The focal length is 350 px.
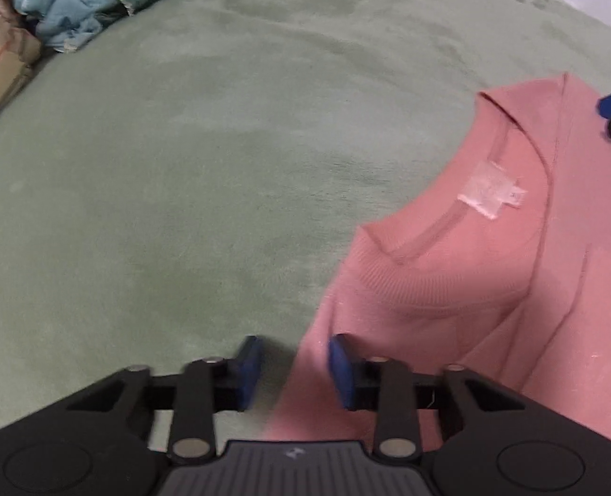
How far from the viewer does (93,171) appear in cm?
23.7

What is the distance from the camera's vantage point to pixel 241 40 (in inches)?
12.53

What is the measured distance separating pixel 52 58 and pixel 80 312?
62.5 centimetres

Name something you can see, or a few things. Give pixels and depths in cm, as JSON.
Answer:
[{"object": "green bed cover", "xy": [203, 154], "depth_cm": 22.2}, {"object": "pink sweater", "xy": [510, 296], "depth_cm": 14.0}]

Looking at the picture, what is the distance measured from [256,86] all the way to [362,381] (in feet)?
0.785

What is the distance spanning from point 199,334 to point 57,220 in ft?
0.528

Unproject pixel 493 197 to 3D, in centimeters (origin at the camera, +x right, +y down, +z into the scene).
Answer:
(10.1, -2.7, 16.9)

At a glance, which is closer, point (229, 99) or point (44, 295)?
point (44, 295)

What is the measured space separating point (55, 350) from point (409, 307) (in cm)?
19.3

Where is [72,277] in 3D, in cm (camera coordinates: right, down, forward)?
(-14.6, 1.7, 18.5)

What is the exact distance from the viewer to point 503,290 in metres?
0.142

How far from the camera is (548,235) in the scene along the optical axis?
5.97 inches

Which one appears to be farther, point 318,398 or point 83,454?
point 318,398

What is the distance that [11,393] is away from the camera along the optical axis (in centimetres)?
14.6

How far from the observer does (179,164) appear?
0.723 feet

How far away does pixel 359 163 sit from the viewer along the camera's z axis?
7.86 inches

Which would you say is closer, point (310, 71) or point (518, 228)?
point (518, 228)

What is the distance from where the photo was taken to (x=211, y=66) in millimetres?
293
